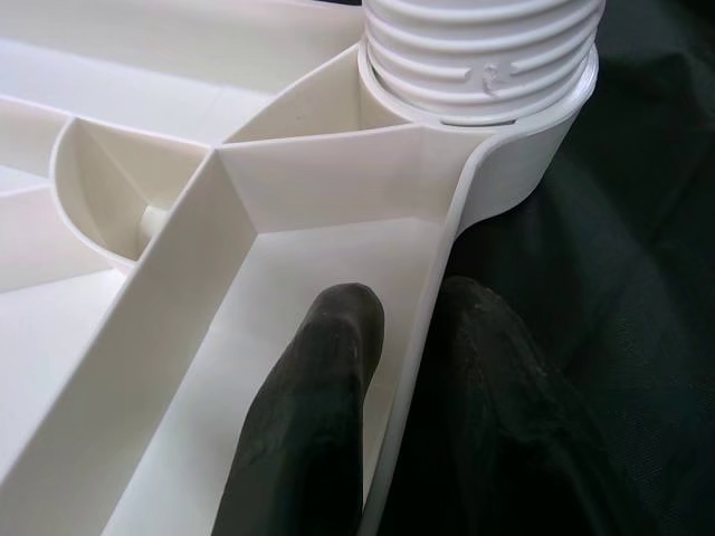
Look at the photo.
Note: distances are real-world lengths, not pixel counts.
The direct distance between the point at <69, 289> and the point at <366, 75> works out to 11.3 cm.
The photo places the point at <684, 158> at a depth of 15.0 cm.
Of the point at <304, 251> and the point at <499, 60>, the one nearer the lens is the point at <499, 60>.
